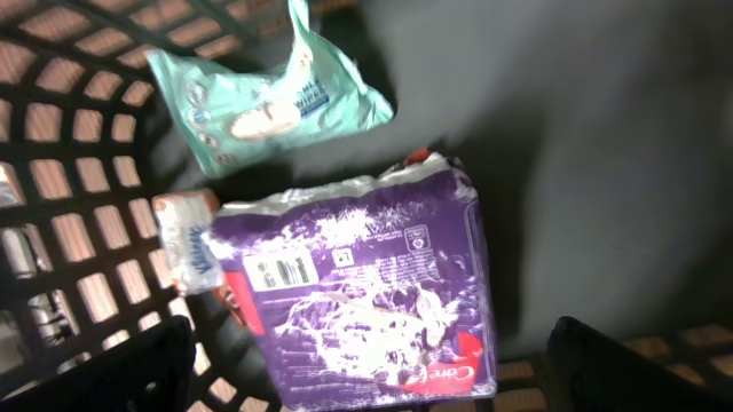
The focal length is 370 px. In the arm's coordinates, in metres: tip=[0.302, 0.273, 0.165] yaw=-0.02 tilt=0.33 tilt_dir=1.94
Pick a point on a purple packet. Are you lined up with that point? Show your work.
Purple packet: at (352, 256)
Where the gripper would land: (388, 258)
Offset right in the picture ≈ -0.017 m
Offset up in the picture ≈ 0.001 m
Picture right, in the arm's axes = (cos(yaw), sin(yaw)) = (cos(-0.02), sin(-0.02)) = (1.000, -0.020)
Picture up, in the arm's axes = (-sin(yaw), cos(yaw)) = (0.020, 1.000)
Move = offset right · picture right + offset up · picture up = -0.017 · (1.000, -0.020) + 0.001 · (0.020, 1.000) = (-0.017, 0.001) m
New position = tip + move = (0.302, 0.273) + (-0.017, 0.001) = (0.285, 0.274) m
Distance to move = √((-0.017)² + 0.001²) = 0.017 m
Lined up (within 0.02 m)? 0.017 < 0.02, so yes
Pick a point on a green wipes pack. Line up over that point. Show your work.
Green wipes pack: at (247, 116)
Where the gripper would land: (388, 258)
Offset right in the picture ≈ -0.082 m
Offset up in the picture ≈ 0.065 m
Picture right, in the arm's axes = (cos(yaw), sin(yaw)) = (cos(-0.02), sin(-0.02)) = (1.000, -0.020)
Picture up, in the arm's axes = (-sin(yaw), cos(yaw)) = (0.020, 1.000)
Move = offset right · picture right + offset up · picture up = -0.082 · (1.000, -0.020) + 0.065 · (0.020, 1.000) = (-0.081, 0.067) m
New position = tip + move = (0.302, 0.273) + (-0.081, 0.067) = (0.221, 0.340) m
Distance to move = √((-0.081)² + 0.067²) = 0.105 m
Lined up before moving (within 0.02 m)? 0.105 ≥ 0.02, so no
